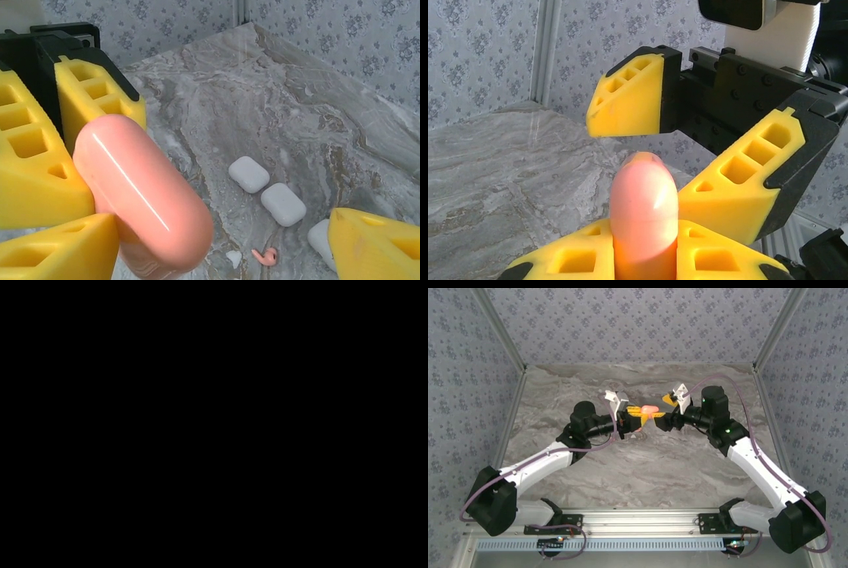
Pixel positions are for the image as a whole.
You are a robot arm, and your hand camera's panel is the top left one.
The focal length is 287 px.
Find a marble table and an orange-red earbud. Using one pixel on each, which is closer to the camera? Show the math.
Marble table: at (204, 108), depth ≈ 56.5 cm
Orange-red earbud: at (265, 256), depth ≈ 34.5 cm
Depths: 34.5 < 56.5
Closer: orange-red earbud
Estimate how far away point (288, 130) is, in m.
0.507
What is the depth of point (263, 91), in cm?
59.2
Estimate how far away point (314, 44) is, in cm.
68.6
